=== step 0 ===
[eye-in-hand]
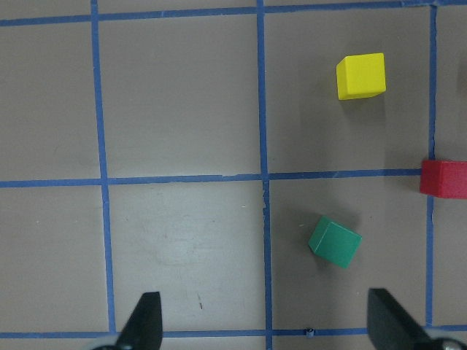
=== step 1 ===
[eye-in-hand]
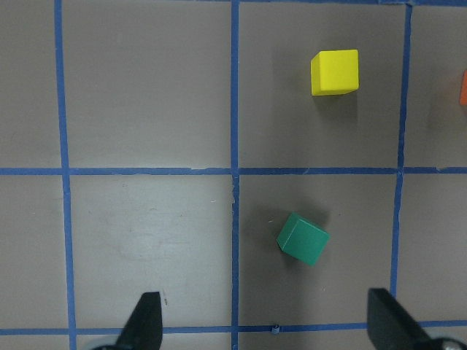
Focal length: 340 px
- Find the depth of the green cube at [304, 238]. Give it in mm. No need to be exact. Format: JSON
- {"result_mm": 449}
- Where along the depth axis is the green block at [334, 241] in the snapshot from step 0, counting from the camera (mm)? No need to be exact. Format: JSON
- {"result_mm": 452}
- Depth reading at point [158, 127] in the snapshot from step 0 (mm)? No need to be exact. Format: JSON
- {"result_mm": 498}
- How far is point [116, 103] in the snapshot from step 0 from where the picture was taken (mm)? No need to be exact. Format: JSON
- {"result_mm": 497}
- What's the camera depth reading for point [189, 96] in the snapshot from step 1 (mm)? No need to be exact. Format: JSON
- {"result_mm": 474}
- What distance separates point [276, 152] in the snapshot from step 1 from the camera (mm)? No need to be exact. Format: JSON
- {"result_mm": 487}
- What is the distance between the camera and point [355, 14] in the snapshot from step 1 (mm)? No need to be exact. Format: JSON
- {"result_mm": 472}
